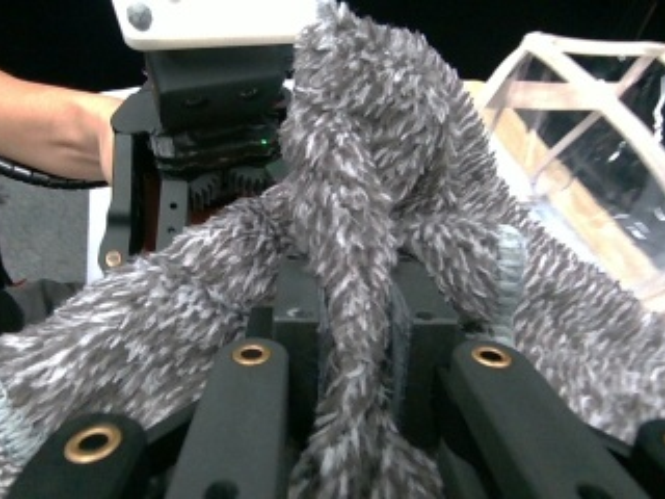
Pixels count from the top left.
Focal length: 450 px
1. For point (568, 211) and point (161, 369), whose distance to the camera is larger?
point (568, 211)
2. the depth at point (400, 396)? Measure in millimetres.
roughly 83 millimetres
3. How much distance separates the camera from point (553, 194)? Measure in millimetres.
roughly 536 millimetres
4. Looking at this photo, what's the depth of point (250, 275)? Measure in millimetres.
roughly 96 millimetres
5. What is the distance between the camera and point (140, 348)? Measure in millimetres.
roughly 83 millimetres
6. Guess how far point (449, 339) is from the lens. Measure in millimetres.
roughly 77 millimetres
